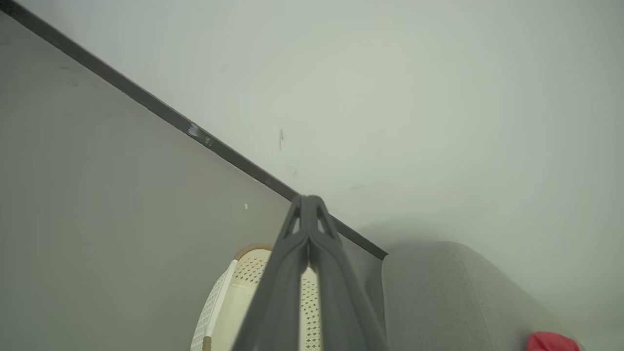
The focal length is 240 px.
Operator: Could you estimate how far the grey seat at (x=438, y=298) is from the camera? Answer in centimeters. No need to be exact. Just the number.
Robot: 50
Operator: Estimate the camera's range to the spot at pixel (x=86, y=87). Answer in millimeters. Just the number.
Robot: 534
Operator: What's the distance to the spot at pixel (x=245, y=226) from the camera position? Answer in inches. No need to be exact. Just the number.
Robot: 24
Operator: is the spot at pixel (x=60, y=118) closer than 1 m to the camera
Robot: yes
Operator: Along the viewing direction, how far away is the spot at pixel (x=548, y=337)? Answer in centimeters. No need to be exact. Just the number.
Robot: 40
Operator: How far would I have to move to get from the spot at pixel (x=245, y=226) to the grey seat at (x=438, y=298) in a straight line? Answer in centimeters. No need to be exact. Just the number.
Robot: 47
